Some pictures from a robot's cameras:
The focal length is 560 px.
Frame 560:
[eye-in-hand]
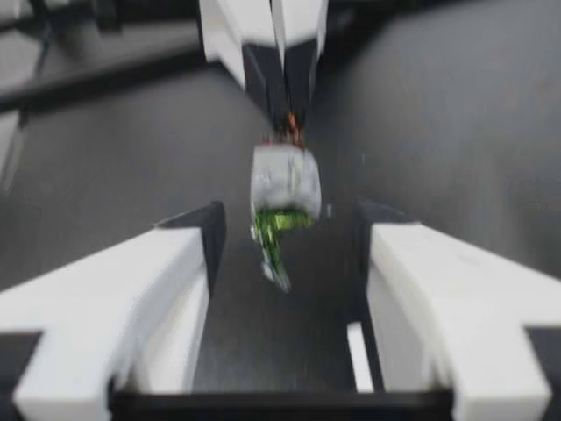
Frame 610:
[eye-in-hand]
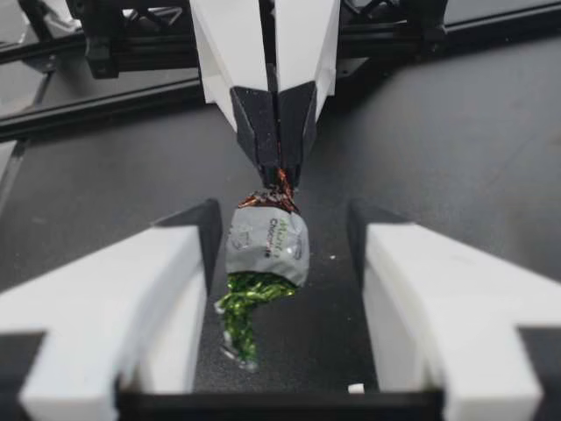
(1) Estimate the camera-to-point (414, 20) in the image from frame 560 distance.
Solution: I'd estimate 0.563 m.
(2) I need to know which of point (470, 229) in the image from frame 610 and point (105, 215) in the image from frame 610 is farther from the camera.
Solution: Point (105, 215) in the image from frame 610, I'd say.
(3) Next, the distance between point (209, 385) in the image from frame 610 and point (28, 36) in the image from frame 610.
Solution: I'd say 0.570 m.
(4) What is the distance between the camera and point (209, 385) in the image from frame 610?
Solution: Point (209, 385) in the image from frame 610 sits about 0.371 m away.
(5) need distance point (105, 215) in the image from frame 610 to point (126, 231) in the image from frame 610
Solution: roughly 0.034 m
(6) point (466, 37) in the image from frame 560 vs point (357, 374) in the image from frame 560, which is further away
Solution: Point (466, 37) in the image from frame 560, I'd say.
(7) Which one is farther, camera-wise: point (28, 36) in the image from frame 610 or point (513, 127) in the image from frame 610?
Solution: That's point (28, 36) in the image from frame 610.
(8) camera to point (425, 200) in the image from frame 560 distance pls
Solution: I'd say 0.428 m.
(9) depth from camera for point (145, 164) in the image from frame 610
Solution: It's 0.538 m away.
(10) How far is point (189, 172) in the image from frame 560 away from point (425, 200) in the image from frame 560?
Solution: It's about 0.209 m.
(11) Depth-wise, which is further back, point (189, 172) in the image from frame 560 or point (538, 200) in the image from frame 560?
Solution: My answer is point (189, 172) in the image from frame 560.
